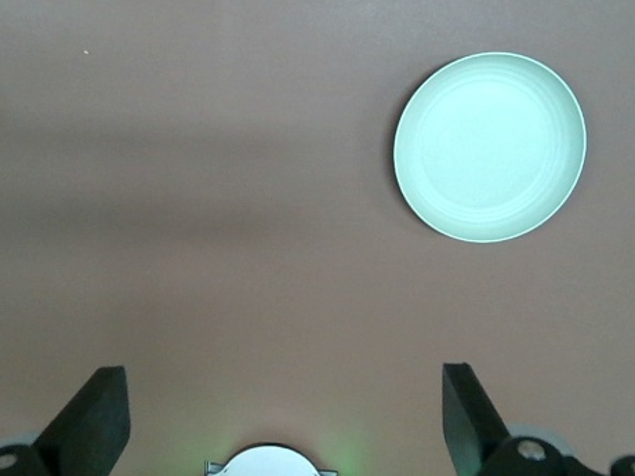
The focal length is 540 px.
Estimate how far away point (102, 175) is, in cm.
64.8
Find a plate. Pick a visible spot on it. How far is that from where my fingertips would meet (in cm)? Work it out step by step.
Where the fingertips would meet: at (285, 374), depth ≈ 16.4 cm
Plate: at (490, 140), depth ≈ 63.2 cm
Ahead = object depth − fingertip depth = 63.2 − 16.4 = 46.8 cm
Right of the fingertips ≈ 21.2 cm
Down from the fingertips ≈ -10.7 cm
Distance = √(ahead² + right² + down²) = √(46.8² + 21.2² + (-10.7)²) = 52.5 cm
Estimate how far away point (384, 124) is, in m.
0.632
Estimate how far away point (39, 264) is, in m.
0.674
